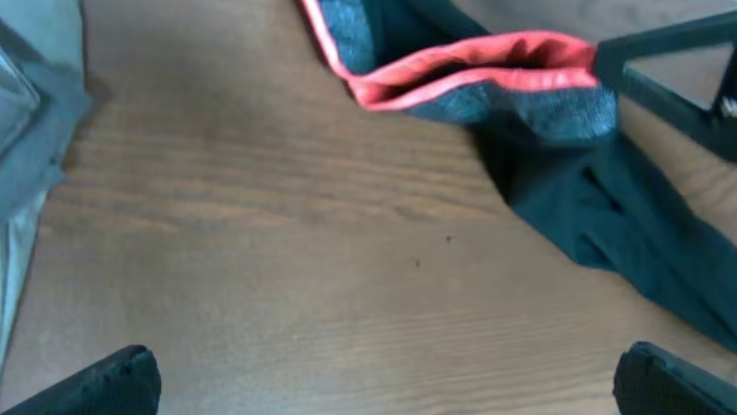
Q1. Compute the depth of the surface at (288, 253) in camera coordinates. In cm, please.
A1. 36 centimetres.

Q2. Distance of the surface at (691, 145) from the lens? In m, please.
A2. 0.59 metres.

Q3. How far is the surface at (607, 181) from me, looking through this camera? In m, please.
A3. 0.50 metres.

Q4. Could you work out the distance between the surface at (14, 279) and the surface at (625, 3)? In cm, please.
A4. 71 centimetres.

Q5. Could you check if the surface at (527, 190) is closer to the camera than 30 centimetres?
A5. No.

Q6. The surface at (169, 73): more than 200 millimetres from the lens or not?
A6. Yes.

